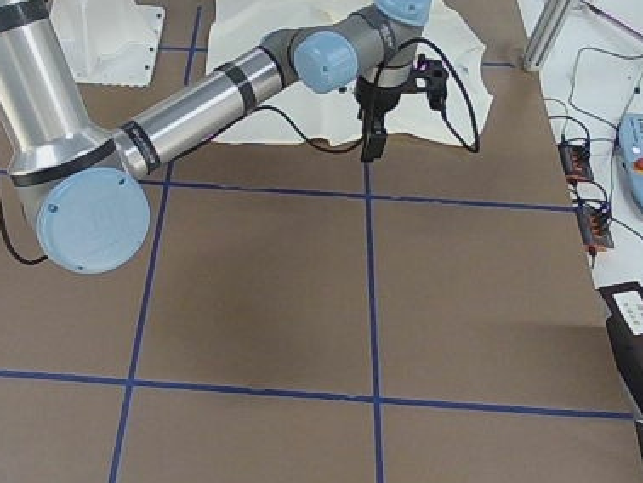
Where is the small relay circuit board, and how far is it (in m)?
(575, 159), 1.373 m
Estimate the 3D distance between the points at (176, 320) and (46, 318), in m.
0.22
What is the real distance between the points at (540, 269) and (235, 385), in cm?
59.3
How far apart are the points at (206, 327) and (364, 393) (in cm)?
28.3
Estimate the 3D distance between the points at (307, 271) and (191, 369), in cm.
27.4
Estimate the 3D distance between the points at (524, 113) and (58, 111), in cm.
107.9
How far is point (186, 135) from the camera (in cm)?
84.8
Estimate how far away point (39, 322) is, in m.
1.08
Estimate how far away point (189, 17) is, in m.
1.55
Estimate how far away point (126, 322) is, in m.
1.08
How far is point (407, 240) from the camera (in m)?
1.18
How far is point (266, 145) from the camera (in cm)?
130.9
